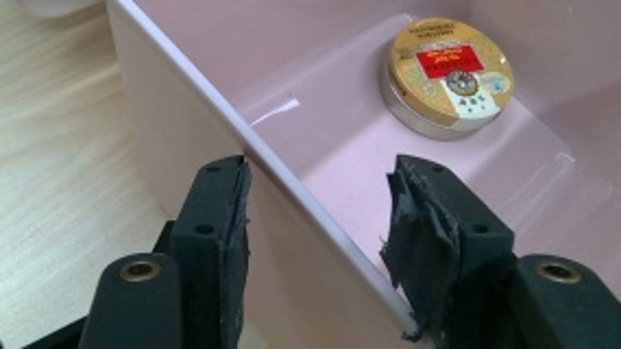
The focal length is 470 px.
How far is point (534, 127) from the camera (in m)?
0.273
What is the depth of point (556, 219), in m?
0.250
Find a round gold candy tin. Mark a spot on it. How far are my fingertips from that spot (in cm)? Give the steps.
Where the fingertips would meet: pixel (321, 203), depth ≈ 11.4 cm
Round gold candy tin: pixel (445, 83), depth ≈ 25.0 cm
Ahead = object depth − fingertip depth = 25.0 − 11.4 = 13.6 cm
Right of the fingertips ≈ 7.7 cm
Down from the fingertips ≈ -5.4 cm
Straight-line distance = √(ahead² + right² + down²) = √(13.6² + 7.7² + (-5.4)²) = 16.5 cm
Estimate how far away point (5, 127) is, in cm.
22.5
